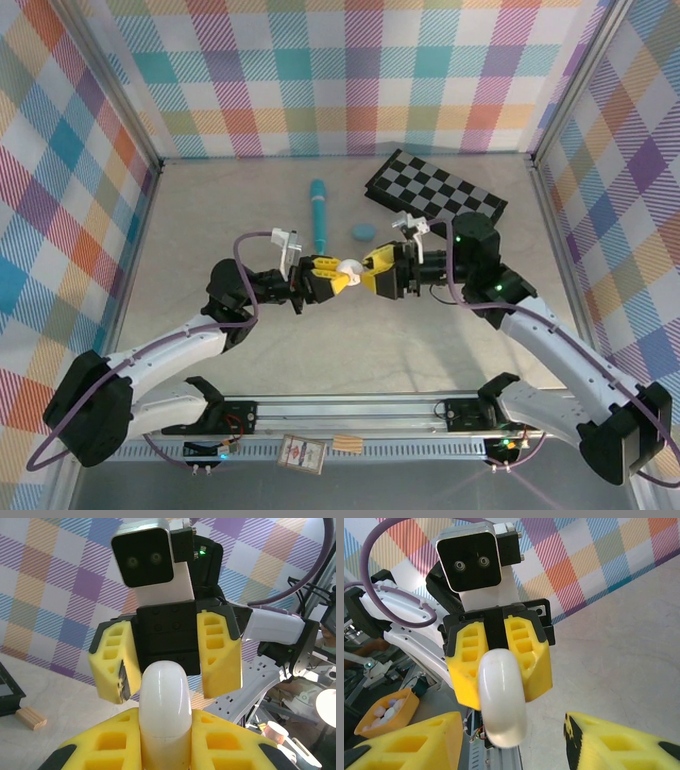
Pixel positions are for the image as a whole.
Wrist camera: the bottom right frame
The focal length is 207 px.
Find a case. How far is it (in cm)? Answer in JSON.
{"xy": [501, 696], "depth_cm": 9.3}
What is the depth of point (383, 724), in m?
0.70
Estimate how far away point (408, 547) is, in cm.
61.0
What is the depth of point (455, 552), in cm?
14.2
